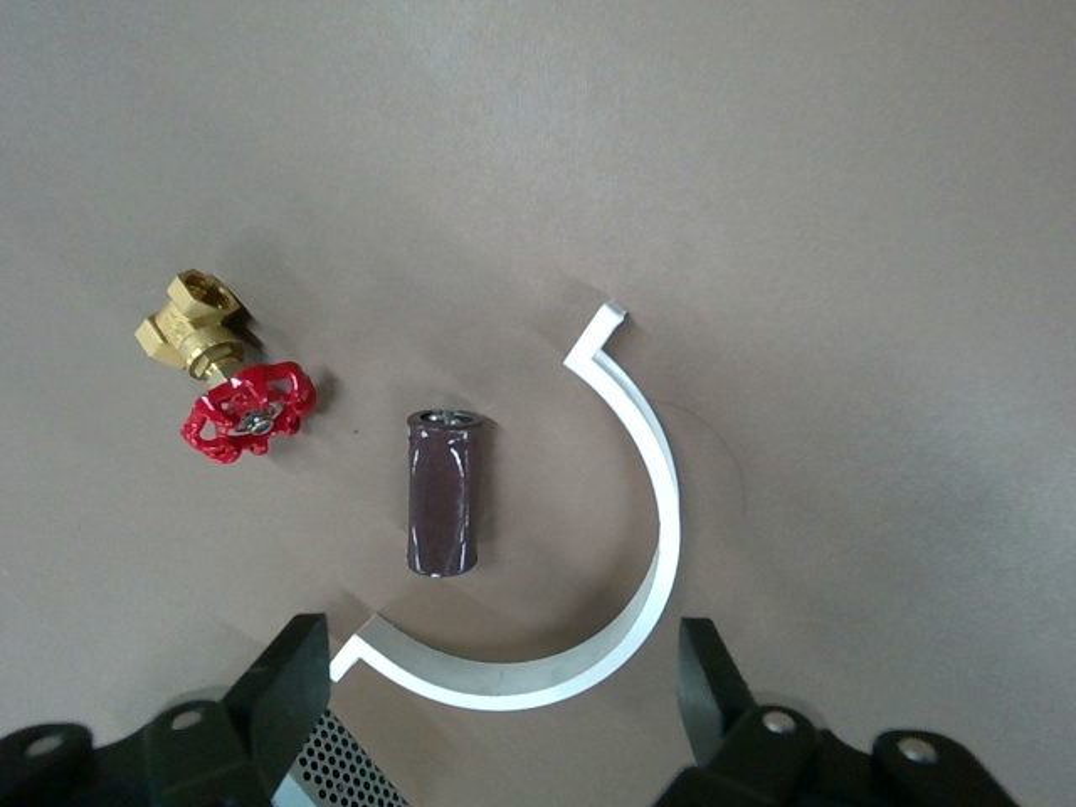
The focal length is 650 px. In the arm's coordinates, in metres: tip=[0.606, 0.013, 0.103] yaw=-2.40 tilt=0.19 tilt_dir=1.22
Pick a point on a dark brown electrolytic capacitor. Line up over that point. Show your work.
Dark brown electrolytic capacitor: at (446, 436)
Spot straight below the gripper: (563, 515)
Offset right in the image ≈ -0.041 m
Offset up in the image ≈ 0.037 m
Image right, in the arm's axes = (cos(yaw), sin(yaw)) = (cos(-2.40), sin(-2.40)) = (-0.737, -0.675)
Image up, in the arm's axes = (-sin(yaw), cos(yaw)) = (0.675, -0.737)
Move = offset right × image right + offset up × image up = -0.041 × (-0.737, -0.675) + 0.037 × (0.675, -0.737) = (0.055, 0.000) m
Target = tip + move = (0.606, 0.013) + (0.055, 0.000) = (0.661, 0.013) m
Distance to move = √(0.055² + 0.000²) = 0.055 m
Lined up before the move (within 0.02 m)? 0.055 ≥ 0.02, so no
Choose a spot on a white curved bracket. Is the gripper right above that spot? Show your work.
White curved bracket: at (439, 676)
Spot straight below the gripper: (563, 515)
Offset right in the image ≈ -0.051 m
Offset up in the image ≈ -0.069 m
Image right, in the arm's axes = (cos(yaw), sin(yaw)) = (cos(-2.40), sin(-2.40)) = (-0.737, -0.675)
Image up, in the arm's axes = (-sin(yaw), cos(yaw)) = (0.675, -0.737)
Move = offset right × image right + offset up × image up = -0.051 × (-0.737, -0.675) + (-0.069) × (0.675, -0.737) = (-0.009, 0.085) m
Target = tip + move = (0.606, 0.013) + (-0.009, 0.085) = (0.597, 0.098) m
Distance to move = √((-0.009)² + 0.085²) = 0.085 m
Lined up (within 0.02 m)? 0.085 ≥ 0.02, so no
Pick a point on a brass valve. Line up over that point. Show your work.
Brass valve: at (189, 337)
Spot straight below the gripper: (563, 515)
Offset right in the image ≈ -0.145 m
Offset up in the image ≈ 0.076 m
Image right, in the arm's axes = (cos(yaw), sin(yaw)) = (cos(-2.40), sin(-2.40)) = (-0.737, -0.675)
Image up, in the arm's axes = (-sin(yaw), cos(yaw)) = (0.675, -0.737)
Move = offset right × image right + offset up × image up = -0.145 × (-0.737, -0.675) + 0.076 × (0.675, -0.737) = (0.158, 0.042) m
Target = tip + move = (0.606, 0.013) + (0.158, 0.042) = (0.764, 0.055) m
Distance to move = √(0.158² + 0.042²) = 0.163 m
Lined up before the move (within 0.02 m)? 0.163 ≥ 0.02, so no
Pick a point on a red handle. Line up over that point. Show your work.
Red handle: at (266, 399)
Spot straight below the gripper: (563, 515)
Offset right in the image ≈ -0.105 m
Offset up in the image ≈ 0.053 m
Image right, in the arm's axes = (cos(yaw), sin(yaw)) = (cos(-2.40), sin(-2.40)) = (-0.737, -0.675)
Image up, in the arm's axes = (-sin(yaw), cos(yaw)) = (0.675, -0.737)
Move = offset right × image right + offset up × image up = -0.105 × (-0.737, -0.675) + 0.053 × (0.675, -0.737) = (0.113, 0.032) m
Target = tip + move = (0.606, 0.013) + (0.113, 0.032) = (0.719, 0.045) m
Distance to move = √(0.113² + 0.032²) = 0.117 m
Lined up before the move (within 0.02 m)? 0.117 ≥ 0.02, so no
